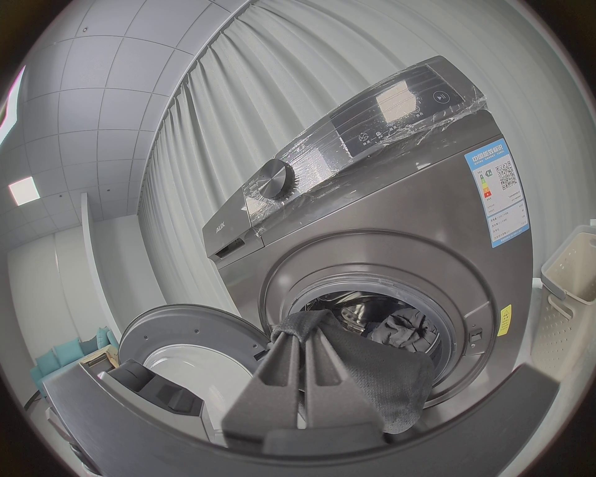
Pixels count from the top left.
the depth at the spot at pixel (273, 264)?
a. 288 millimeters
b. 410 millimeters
a
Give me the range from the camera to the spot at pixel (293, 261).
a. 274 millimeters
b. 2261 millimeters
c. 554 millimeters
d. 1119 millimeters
a
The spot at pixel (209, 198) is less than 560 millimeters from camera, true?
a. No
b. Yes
a
